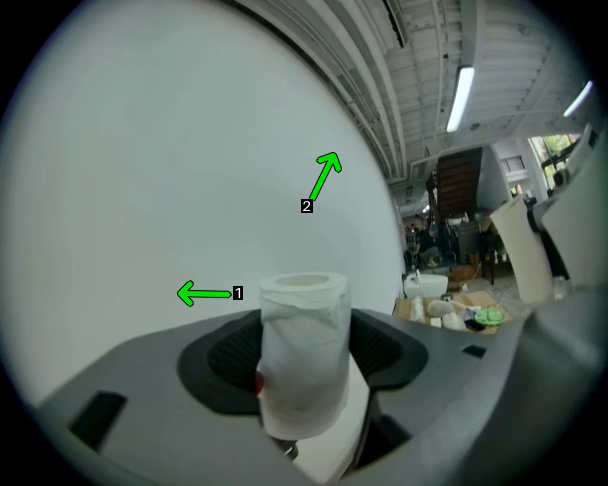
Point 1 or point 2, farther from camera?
Point 2 is the farther one.
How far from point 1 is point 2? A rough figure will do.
It comes to 20 in.
